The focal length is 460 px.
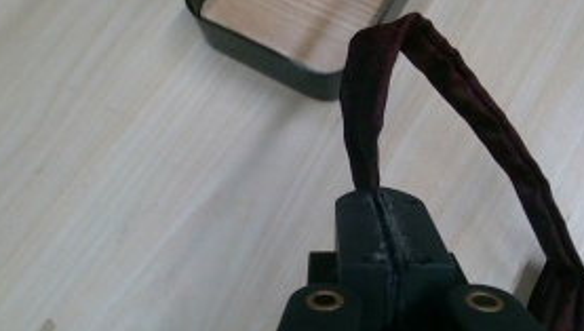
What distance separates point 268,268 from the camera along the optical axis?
224 mm

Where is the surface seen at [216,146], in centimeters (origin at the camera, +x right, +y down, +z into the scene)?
(-3.9, -1.0, 24.8)

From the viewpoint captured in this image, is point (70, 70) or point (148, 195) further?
point (70, 70)

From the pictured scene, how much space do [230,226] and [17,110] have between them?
136mm

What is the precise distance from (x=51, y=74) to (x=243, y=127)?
0.11m

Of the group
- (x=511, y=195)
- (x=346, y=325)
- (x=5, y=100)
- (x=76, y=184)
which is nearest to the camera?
(x=346, y=325)

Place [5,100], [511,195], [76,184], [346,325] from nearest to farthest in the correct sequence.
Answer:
[346,325] < [511,195] < [76,184] < [5,100]

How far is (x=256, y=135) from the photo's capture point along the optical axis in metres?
0.25

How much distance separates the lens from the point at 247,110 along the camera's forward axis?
0.25 m

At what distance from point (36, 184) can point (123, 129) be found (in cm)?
5.2

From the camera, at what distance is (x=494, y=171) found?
229mm

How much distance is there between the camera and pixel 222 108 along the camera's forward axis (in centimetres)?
25.4

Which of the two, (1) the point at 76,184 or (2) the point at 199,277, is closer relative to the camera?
(2) the point at 199,277

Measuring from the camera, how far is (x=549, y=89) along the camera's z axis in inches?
9.47

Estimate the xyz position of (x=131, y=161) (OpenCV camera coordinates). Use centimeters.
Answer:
(-8.3, -0.2, 24.9)

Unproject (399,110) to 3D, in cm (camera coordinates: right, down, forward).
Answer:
(5.8, -2.9, 24.5)

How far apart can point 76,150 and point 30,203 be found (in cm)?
3.5

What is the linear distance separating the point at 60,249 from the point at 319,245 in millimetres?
130

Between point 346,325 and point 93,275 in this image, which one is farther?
point 93,275

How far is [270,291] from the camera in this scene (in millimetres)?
221

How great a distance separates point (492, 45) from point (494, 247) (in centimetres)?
11.5

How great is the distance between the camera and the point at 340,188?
23.4cm

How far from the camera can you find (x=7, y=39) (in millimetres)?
282
